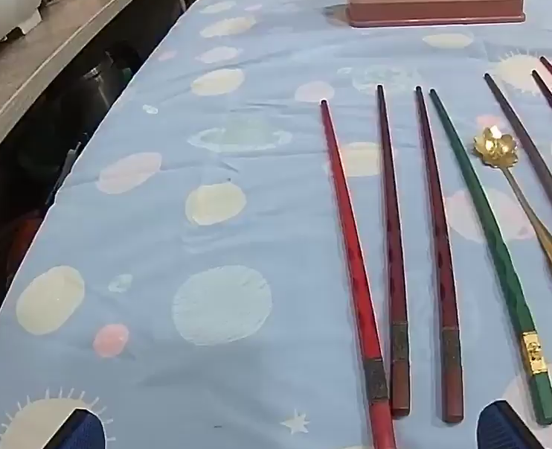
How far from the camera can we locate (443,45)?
1.173 feet

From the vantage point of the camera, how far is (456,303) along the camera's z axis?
187mm

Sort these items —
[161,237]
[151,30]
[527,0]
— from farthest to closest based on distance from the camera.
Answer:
1. [151,30]
2. [527,0]
3. [161,237]

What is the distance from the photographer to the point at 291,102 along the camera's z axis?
0.326m

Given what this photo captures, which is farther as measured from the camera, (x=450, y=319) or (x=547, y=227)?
(x=547, y=227)

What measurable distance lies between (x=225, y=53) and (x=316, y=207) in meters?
0.240

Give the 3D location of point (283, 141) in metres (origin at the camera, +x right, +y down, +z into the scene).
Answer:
(0.005, -0.053, 0.291)

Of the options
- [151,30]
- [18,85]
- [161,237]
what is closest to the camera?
[161,237]

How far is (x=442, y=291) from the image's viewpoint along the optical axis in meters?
0.191

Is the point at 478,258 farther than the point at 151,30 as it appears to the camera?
No

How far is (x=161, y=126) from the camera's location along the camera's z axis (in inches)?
13.31

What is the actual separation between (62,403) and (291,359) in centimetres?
11.0

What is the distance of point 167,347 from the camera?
0.199 metres

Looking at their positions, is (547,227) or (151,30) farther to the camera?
(151,30)

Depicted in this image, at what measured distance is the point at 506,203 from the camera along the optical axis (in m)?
0.222

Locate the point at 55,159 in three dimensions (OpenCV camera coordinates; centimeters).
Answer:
(-34.5, -10.8, 65.6)

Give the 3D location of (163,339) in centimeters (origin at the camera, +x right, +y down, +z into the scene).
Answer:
(-5.2, 5.2, 20.2)

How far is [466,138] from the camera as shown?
264mm

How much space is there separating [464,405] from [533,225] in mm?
106

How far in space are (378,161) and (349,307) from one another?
0.335 ft

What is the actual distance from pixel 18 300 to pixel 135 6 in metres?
0.656

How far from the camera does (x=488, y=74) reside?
0.313m

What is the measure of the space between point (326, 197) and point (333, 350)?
0.305ft
